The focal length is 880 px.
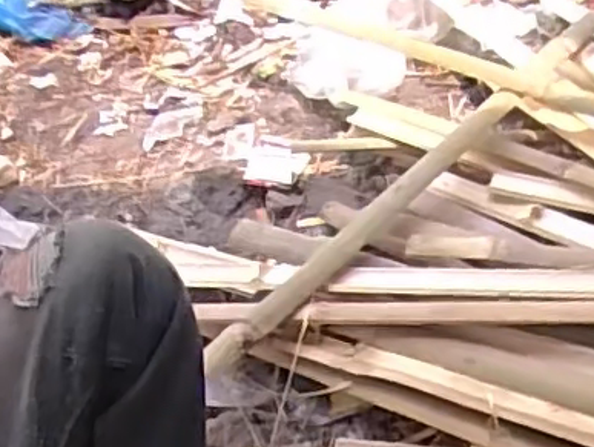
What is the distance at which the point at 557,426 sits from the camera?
762 millimetres

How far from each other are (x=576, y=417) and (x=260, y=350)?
0.32 metres

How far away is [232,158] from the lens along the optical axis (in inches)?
45.68

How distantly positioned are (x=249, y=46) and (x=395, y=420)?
69.1 centimetres

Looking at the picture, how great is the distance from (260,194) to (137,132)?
0.727 feet

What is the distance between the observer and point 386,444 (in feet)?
2.78

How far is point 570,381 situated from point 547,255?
0.14m

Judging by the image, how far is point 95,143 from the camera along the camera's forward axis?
1.21 metres

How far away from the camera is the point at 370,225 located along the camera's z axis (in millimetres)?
957

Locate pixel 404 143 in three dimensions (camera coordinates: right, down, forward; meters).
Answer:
(0.133, -0.099, 1.078)

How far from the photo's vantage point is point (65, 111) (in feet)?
4.13

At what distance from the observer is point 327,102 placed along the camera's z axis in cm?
118.9

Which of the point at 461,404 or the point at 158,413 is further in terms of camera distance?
the point at 461,404

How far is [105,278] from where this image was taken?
0.57m

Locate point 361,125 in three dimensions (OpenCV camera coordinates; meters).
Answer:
(0.082, -0.124, 1.104)

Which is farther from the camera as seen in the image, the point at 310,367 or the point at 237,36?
the point at 237,36

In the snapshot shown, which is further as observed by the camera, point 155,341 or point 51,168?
point 51,168

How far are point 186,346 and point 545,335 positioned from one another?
0.38 meters

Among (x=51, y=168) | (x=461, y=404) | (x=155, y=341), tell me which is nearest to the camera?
(x=155, y=341)

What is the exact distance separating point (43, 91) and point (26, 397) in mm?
851

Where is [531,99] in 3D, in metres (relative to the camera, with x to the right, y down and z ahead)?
(0.290, -0.153, 1.065)

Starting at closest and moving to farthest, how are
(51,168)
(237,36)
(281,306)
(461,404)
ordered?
(461,404)
(281,306)
(51,168)
(237,36)

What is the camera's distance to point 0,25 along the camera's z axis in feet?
4.42
